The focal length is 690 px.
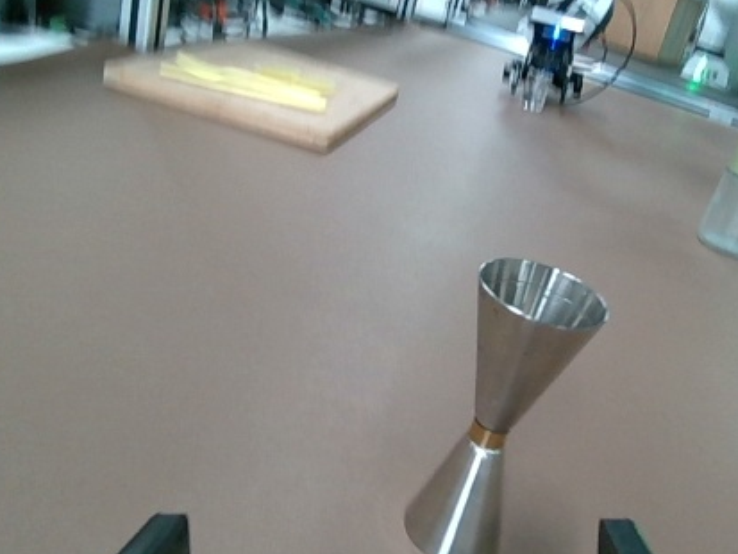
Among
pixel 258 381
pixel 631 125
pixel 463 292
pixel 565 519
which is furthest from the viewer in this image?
pixel 631 125

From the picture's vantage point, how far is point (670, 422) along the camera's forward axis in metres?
0.395

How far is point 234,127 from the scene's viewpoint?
0.694 meters

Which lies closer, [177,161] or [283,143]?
[177,161]

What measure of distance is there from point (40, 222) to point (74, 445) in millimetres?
202

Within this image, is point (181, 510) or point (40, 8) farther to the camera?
point (40, 8)

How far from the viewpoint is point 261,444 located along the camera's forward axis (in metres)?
0.309

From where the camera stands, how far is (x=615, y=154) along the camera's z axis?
1.035m

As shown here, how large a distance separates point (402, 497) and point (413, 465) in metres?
0.023

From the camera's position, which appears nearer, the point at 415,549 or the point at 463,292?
the point at 415,549

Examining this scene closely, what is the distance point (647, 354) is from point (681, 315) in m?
0.100

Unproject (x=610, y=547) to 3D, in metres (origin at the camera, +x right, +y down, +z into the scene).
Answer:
(0.047, 0.053, 0.132)

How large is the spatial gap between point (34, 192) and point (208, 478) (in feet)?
0.921

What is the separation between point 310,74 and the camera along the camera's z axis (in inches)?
36.05

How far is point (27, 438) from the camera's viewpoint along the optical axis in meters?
0.284

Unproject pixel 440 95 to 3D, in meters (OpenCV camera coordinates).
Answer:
(0.116, -0.293, 1.107)

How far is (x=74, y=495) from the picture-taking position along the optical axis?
264 mm

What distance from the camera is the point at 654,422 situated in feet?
1.282

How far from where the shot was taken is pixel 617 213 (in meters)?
0.755

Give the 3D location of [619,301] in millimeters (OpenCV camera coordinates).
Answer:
(200, 19, 537)

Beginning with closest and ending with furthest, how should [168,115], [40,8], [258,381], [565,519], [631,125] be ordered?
[565,519] → [258,381] → [168,115] → [40,8] → [631,125]

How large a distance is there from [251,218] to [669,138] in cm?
106.6

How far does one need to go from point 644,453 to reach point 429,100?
774 millimetres
